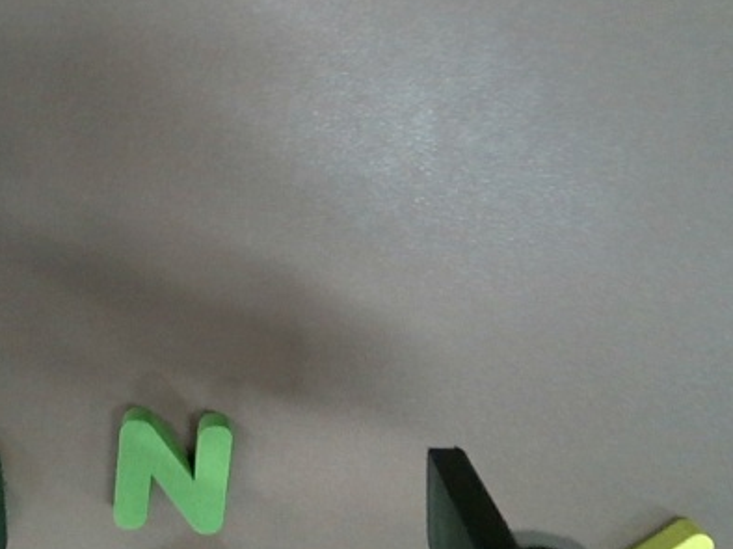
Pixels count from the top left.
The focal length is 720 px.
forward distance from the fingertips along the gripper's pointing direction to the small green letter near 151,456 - 2 centimetres
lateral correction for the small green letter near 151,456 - Left
